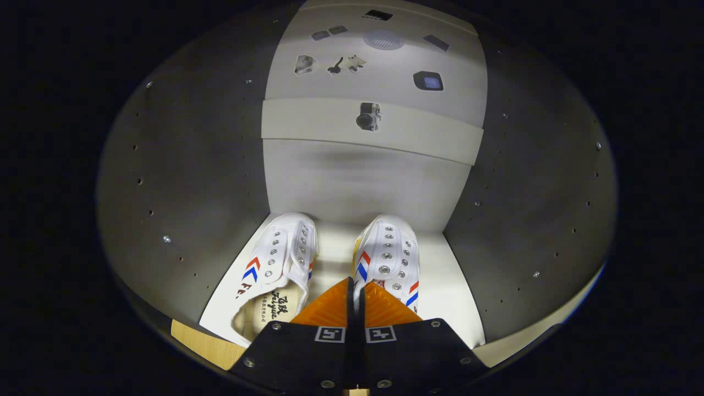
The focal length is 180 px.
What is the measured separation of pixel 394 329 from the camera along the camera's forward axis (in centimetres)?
6.6

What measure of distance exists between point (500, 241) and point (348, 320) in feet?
0.660

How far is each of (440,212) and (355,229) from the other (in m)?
0.154

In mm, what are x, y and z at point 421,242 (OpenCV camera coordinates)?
(108, 73, 285)

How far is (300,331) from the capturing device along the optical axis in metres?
0.062

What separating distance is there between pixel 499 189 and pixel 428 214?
0.452 ft

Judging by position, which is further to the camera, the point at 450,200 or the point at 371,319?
the point at 450,200

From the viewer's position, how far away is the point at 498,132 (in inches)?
6.72

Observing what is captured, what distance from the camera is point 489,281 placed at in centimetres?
16.4

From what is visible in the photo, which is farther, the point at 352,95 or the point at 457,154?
the point at 457,154

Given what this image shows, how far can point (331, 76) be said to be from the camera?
0.181 meters

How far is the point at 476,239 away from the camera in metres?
0.217

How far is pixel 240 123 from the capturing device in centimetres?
16.4

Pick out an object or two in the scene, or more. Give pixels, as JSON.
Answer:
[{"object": "open cabinet", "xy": [181, 181]}]

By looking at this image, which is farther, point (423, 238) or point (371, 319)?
point (423, 238)

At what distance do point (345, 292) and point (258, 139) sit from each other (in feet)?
0.811

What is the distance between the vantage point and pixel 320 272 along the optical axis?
0.674 feet

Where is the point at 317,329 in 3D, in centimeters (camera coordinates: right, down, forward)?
(-1.9, 7.0, 6.7)
